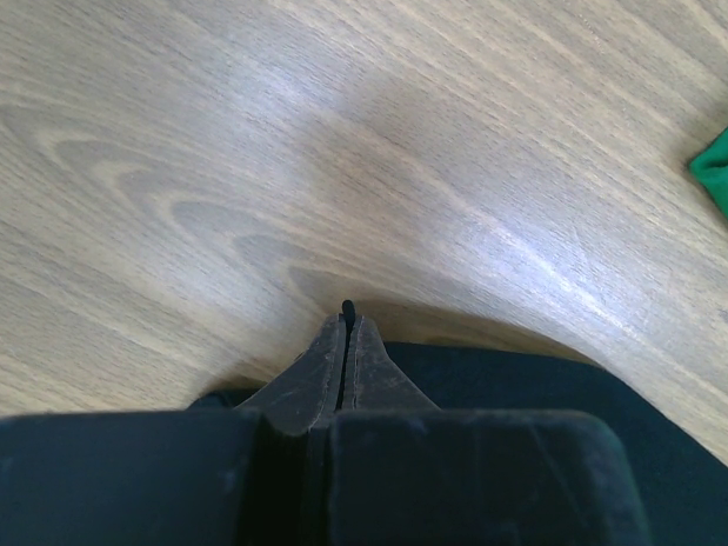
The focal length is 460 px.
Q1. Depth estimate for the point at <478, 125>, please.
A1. Maybe 16.9 cm.

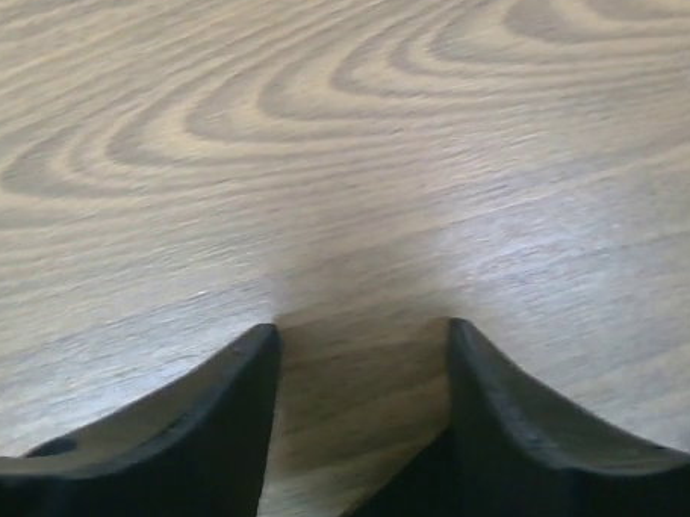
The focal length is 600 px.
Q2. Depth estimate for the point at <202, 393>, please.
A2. Maybe 9.9 cm.

